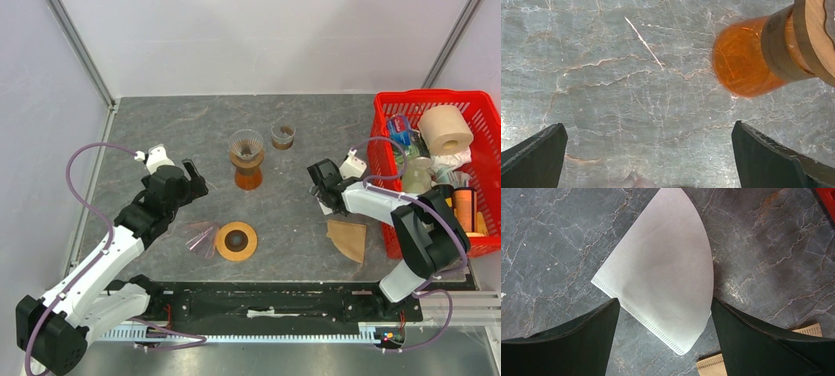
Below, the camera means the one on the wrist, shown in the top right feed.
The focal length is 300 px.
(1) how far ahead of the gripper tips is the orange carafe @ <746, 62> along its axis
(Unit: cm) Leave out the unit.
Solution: 13.3
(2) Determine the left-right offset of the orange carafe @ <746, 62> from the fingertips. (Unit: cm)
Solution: 9.5 right
